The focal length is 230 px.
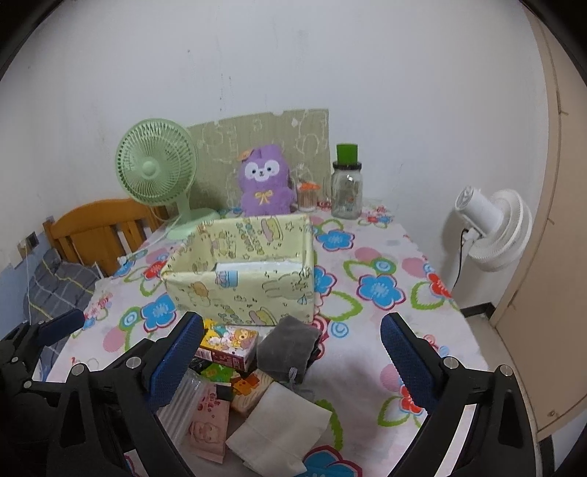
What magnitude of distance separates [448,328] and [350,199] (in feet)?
1.219

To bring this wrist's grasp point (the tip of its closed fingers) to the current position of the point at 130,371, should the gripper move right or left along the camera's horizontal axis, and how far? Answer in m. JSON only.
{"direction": "left", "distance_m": 0.060}

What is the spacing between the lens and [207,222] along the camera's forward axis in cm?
37.9

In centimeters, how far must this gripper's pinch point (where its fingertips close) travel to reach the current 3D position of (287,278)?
11.6

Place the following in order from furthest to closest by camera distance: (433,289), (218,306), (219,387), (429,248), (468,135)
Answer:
(429,248) → (468,135) → (433,289) → (218,306) → (219,387)

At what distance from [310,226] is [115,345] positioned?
14.99 inches

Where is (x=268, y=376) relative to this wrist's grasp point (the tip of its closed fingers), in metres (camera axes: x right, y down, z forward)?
(-0.026, 0.096, 0.084)

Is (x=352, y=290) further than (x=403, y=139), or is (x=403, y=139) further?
(x=403, y=139)

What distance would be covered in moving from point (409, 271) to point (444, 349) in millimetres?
169

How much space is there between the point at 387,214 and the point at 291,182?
27.4 cm

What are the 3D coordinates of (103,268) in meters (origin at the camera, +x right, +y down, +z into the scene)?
(-0.916, 0.082, 0.812)

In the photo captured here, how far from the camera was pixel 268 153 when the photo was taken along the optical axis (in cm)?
57.1

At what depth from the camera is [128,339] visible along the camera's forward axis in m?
0.277

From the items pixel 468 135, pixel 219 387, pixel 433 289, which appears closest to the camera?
pixel 219 387

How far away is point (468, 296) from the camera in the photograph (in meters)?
0.926

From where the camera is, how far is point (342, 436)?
0.165m

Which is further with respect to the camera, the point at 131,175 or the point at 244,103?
the point at 244,103

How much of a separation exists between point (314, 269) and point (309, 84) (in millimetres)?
499

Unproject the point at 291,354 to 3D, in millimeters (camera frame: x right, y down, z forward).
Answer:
(0, 107, 217)

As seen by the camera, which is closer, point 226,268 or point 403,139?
point 226,268

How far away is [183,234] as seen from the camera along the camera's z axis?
0.553m

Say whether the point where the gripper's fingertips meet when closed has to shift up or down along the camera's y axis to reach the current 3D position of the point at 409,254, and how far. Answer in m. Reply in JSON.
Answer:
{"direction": "up", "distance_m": 0.031}

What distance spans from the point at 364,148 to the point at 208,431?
0.709 m

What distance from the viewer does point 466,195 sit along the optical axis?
51.3 centimetres

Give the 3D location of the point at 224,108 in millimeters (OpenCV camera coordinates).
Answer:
(-193, -409, 532)

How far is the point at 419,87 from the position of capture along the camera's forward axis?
462 millimetres

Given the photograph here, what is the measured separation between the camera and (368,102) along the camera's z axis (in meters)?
0.512
